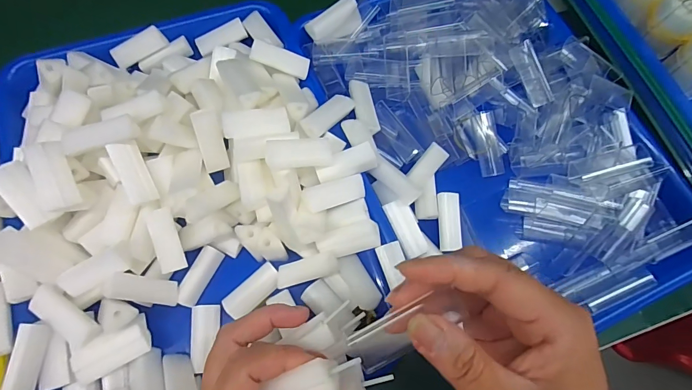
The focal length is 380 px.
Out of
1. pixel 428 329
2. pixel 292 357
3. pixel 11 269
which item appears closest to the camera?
pixel 428 329

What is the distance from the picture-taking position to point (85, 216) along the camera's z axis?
0.905 ft

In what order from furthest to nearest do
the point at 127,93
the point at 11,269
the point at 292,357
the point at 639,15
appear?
the point at 639,15 → the point at 127,93 → the point at 11,269 → the point at 292,357

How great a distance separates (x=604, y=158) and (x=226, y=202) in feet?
1.000

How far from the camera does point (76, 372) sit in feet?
0.810

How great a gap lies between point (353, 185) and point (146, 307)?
17.8 cm

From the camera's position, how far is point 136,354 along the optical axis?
254 millimetres

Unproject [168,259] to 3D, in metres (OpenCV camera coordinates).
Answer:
(-0.126, 0.046, 0.270)

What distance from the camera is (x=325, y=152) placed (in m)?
0.275

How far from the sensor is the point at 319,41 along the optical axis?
325 millimetres

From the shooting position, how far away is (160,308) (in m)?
0.290

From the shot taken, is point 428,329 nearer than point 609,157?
Yes

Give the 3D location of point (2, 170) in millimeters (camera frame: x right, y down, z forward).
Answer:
(-221, -16, 245)

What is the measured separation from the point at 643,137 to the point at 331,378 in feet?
1.036

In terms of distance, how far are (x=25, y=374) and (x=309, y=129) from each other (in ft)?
0.788

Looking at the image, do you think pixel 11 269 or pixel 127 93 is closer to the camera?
pixel 11 269

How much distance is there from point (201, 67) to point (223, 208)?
0.388 ft

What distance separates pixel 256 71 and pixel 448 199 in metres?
0.178

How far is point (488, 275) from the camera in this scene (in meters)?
0.161

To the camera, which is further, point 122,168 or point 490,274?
point 122,168

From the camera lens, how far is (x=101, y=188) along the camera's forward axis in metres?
0.281

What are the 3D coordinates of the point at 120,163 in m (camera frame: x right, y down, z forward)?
(-0.154, -0.021, 0.259)

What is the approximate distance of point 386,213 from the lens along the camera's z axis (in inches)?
11.30
